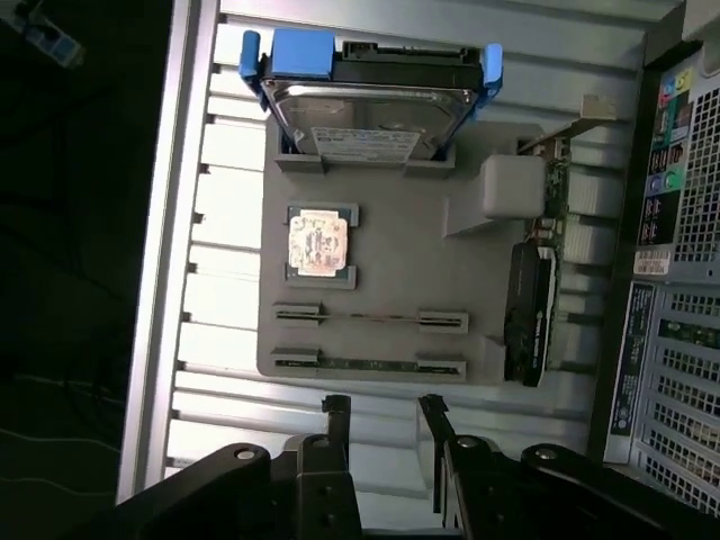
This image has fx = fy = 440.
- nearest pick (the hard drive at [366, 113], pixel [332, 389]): The hard drive at [366, 113].
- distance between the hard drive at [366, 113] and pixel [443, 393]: 234 millimeters.
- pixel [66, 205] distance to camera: 1145 millimeters.
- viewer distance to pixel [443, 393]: 360 millimeters.
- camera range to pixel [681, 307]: 309 millimeters.
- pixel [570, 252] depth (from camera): 356 millimeters.
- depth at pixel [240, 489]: 92 millimeters.
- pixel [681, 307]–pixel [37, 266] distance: 1371 millimeters.
